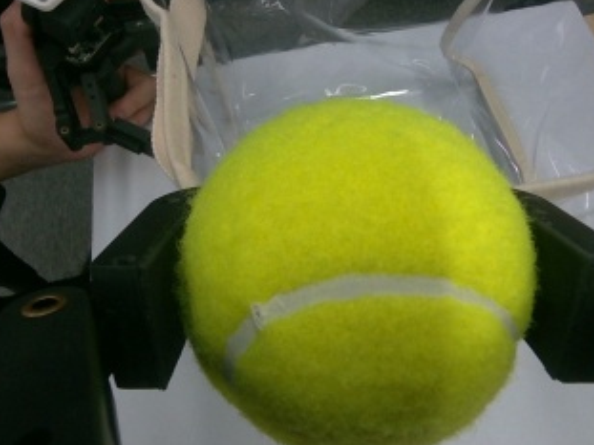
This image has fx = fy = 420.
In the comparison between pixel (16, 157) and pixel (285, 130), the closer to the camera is pixel (285, 130).
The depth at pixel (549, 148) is 13.7 inches.
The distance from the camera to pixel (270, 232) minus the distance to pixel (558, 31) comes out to -13.1 inches.
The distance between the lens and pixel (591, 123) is 13.9 inches.
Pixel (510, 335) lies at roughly 2.7 inches from the camera.
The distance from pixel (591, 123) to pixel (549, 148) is 1.9 inches.
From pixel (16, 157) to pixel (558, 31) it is 20.4 inches.
